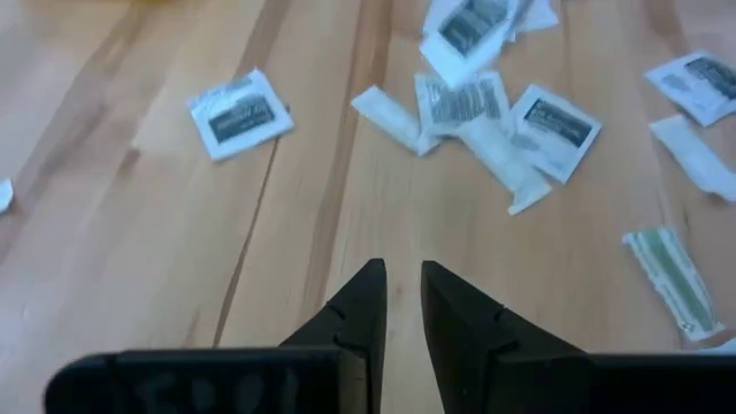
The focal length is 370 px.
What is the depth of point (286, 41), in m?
0.258
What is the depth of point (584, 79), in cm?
24.3
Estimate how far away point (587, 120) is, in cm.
22.6
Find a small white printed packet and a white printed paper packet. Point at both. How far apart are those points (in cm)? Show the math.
Small white printed packet: at (374, 104), depth ≈ 23.2 cm
White printed paper packet: at (242, 116), depth ≈ 22.6 cm
Offset across the image ≈ 8.1 cm
Depth offset = 23.2 - 22.6 = 0.6 cm
Distance = sqrt(offset across the image^2 + depth offset^2) = sqrt(8.1^2 + 0.6^2) = 8.1 cm
